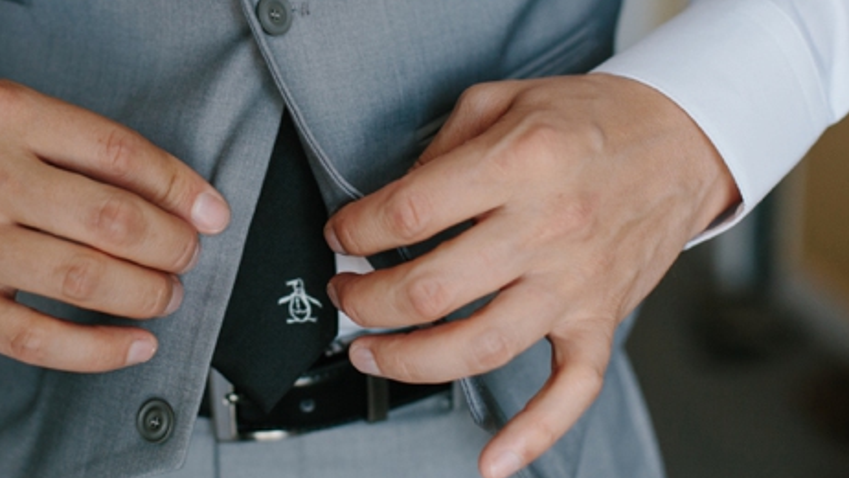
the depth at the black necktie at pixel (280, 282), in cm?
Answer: Roughly 66.6 centimetres.
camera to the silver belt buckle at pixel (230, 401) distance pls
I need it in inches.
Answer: Roughly 27.0 inches.
